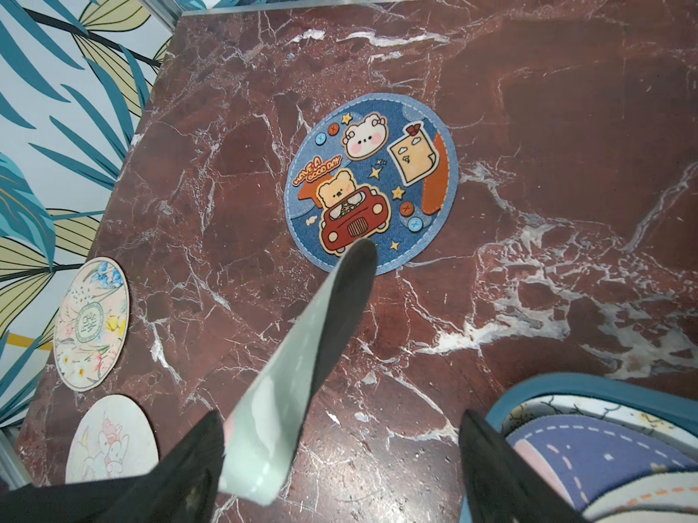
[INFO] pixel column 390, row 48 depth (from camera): 318mm
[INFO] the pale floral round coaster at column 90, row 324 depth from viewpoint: 417mm
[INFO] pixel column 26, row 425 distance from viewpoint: 436mm
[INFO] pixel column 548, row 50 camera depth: 260mm
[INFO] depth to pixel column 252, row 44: 399mm
